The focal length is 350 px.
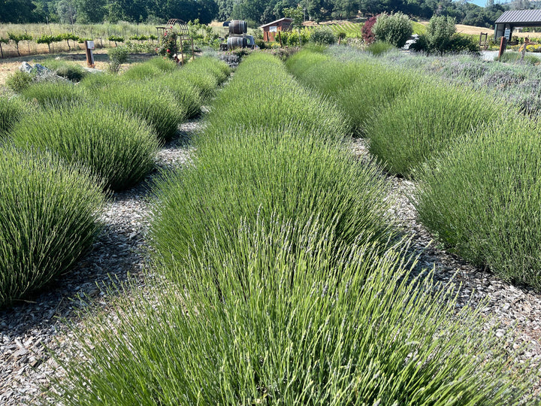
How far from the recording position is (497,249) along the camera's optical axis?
2486 millimetres

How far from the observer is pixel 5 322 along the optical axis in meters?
2.28

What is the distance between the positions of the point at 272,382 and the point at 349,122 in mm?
5682

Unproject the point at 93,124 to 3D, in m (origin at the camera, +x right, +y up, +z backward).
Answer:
(-2.06, 0.91, -4.09)

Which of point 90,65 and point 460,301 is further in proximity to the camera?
point 90,65

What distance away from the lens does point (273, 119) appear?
4.14 metres

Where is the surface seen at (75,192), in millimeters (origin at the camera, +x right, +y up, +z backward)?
(-1589, 89, -2869)

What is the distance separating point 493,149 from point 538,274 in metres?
1.09

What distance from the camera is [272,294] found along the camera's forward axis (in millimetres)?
1380

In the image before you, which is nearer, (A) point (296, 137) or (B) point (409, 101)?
(A) point (296, 137)

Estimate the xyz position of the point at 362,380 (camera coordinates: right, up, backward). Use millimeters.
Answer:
(275, -531, -1053)

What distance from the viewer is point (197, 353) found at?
3.63 feet

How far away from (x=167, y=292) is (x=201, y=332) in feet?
1.08

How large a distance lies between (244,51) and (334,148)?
881 inches

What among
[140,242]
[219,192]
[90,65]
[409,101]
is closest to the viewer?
[219,192]

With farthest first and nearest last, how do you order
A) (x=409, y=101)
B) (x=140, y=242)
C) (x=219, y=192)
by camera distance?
1. (x=409, y=101)
2. (x=140, y=242)
3. (x=219, y=192)

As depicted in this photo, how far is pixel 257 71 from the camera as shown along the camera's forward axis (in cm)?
875

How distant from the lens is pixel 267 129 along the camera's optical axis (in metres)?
3.60

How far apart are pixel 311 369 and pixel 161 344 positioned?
54cm

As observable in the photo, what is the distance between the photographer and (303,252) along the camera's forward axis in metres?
1.49

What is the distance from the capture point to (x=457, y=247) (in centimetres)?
279

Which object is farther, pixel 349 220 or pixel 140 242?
pixel 140 242

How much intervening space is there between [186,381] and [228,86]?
712cm
